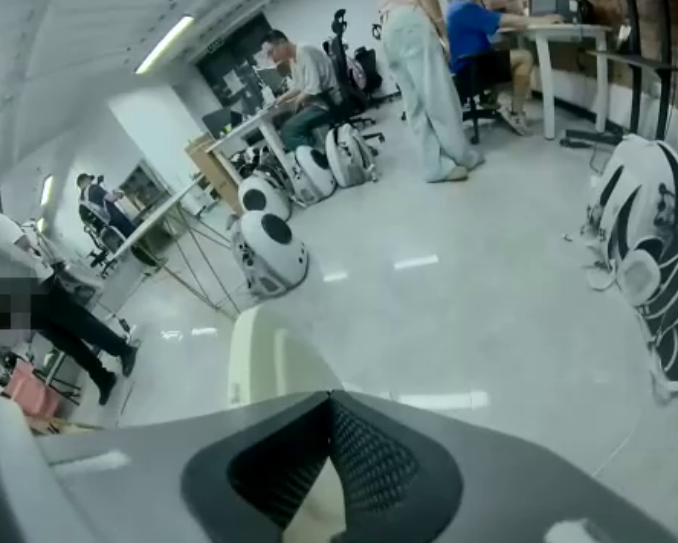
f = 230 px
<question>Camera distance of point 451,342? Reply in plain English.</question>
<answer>Point 451,342 lies at roughly 65 centimeters from the camera.</answer>
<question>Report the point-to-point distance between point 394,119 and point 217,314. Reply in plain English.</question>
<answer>The distance separating point 394,119 and point 217,314 is roughly 298 centimeters.</answer>
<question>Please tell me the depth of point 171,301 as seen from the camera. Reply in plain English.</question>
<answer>The estimated depth of point 171,301 from the camera is 179 centimeters.</answer>
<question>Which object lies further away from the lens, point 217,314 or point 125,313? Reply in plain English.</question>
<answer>Between point 125,313 and point 217,314, the one that lies farther from the camera is point 125,313.</answer>
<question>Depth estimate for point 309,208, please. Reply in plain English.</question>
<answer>From the lens, point 309,208 is about 173 centimeters away.</answer>
